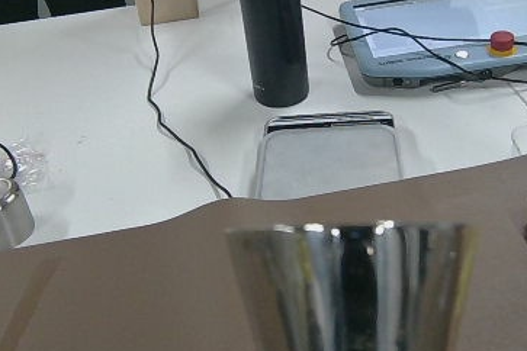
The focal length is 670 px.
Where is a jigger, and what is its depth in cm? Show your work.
Location: (352, 306)
Edges: (254, 342), (453, 342)
Size in the image = 453 - 254 = 199 px
Physical size ≈ 3.8 cm
Depth = focal length · physical size / size in the image = 670 · 3.8 / 199 = 12.8 cm
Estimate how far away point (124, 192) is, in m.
0.723
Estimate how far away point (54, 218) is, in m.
0.696
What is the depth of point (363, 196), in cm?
51.9
